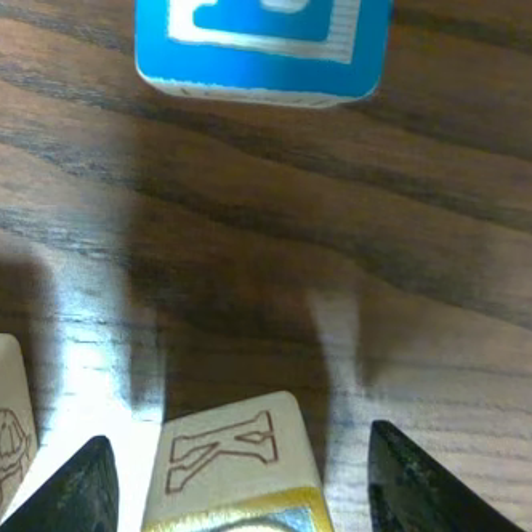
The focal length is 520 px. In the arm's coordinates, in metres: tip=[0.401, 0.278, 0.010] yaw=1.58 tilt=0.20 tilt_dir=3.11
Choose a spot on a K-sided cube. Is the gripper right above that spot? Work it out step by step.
K-sided cube: at (233, 471)
Going straight down, the gripper lands at: (228, 476)
Gap right in the picture ≈ 0.001 m
Gap up in the picture ≈ 0.007 m
Picture right, in the arm's axes = (cos(yaw), sin(yaw)) = (cos(1.58), sin(1.58)) = (-0.009, 1.000)
Picture up, in the arm's axes = (-sin(yaw), cos(yaw)) = (-1.000, -0.009)
Move = gap right × picture right + gap up × picture up = 0.001 × (-0.009, 1.000) + 0.007 × (-1.000, -0.009) = (-0.007, 0.001) m
Target = tip + move = (0.401, 0.278) + (-0.007, 0.001) = (0.394, 0.279) m
Distance to move = √((-0.007)² + 0.001²) = 0.007 m
Lined up (within 0.02 m)? 0.007 < 0.02, so yes
